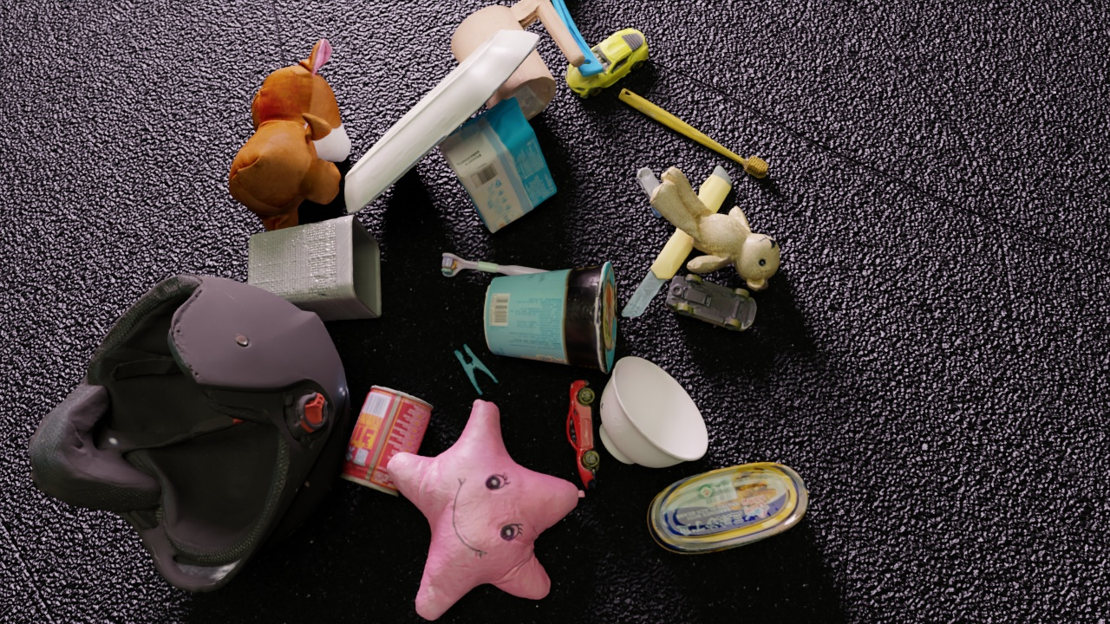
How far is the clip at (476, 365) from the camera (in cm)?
82.5
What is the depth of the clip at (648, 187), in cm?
87.2
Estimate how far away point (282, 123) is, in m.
0.798
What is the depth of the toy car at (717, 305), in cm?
81.9
